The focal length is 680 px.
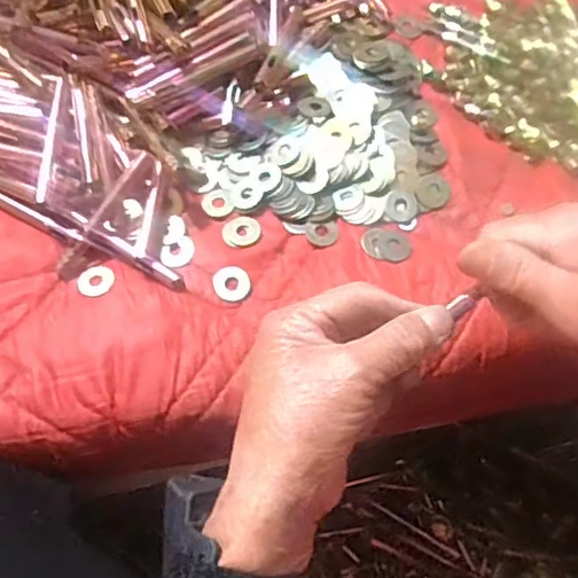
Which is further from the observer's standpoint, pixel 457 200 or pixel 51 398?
pixel 457 200

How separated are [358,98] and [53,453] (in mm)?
291

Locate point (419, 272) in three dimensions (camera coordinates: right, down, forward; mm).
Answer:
(79, -10, 416)

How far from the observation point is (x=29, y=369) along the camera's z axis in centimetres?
37.8

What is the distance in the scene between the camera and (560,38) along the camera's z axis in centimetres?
48.6

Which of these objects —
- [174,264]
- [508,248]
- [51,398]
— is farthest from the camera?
[174,264]

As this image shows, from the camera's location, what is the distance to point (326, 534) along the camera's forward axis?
2.092 ft

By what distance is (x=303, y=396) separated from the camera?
27.9 cm

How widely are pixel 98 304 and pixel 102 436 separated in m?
0.076

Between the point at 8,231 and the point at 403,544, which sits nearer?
the point at 8,231

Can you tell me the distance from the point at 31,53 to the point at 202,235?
0.541 feet

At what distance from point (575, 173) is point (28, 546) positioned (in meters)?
0.393

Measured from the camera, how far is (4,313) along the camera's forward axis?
15.61 inches

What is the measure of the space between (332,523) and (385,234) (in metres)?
0.336

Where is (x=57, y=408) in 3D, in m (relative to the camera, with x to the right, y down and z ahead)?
(-0.127, 0.066, 0.371)

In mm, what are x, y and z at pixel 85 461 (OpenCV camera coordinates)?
(-113, 96, 374)

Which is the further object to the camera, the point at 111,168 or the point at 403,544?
the point at 403,544

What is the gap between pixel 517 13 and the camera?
514 millimetres

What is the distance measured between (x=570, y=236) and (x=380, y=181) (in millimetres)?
166

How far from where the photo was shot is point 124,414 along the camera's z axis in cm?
37.7

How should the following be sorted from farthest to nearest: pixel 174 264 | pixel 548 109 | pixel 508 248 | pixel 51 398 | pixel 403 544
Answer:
pixel 403 544, pixel 548 109, pixel 174 264, pixel 51 398, pixel 508 248

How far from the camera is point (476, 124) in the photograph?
46.8 cm

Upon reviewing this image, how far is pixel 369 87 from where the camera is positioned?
454 mm
